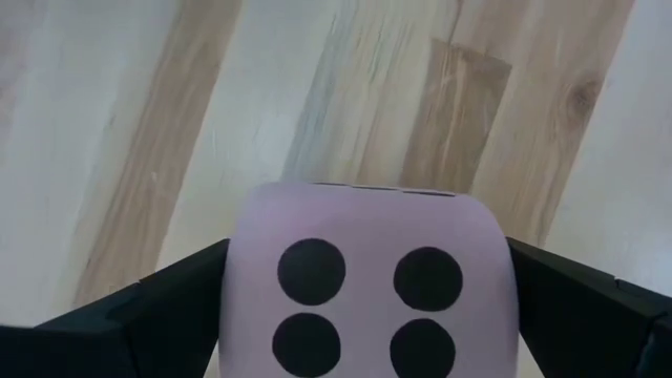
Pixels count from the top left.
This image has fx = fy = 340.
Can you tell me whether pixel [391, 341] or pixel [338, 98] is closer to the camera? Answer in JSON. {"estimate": "pixel [391, 341]"}
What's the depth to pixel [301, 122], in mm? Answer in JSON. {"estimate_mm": 160}
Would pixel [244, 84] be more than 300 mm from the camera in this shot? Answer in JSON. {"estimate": false}
